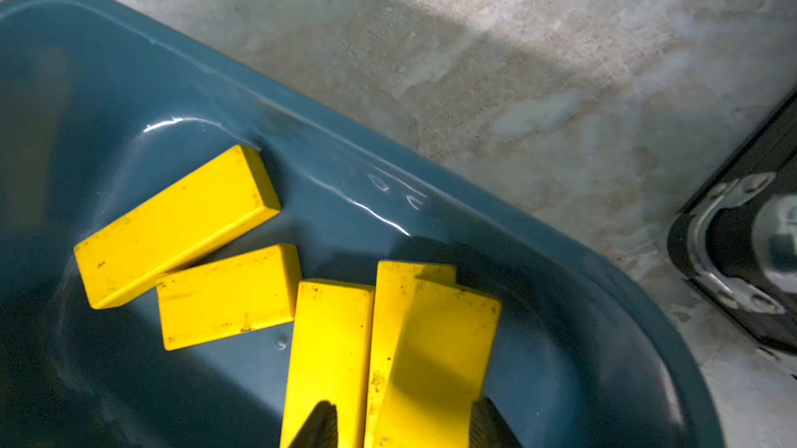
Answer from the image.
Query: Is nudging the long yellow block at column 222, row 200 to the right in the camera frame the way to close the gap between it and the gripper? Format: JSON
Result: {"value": "yes"}
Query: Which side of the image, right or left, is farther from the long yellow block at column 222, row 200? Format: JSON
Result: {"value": "right"}
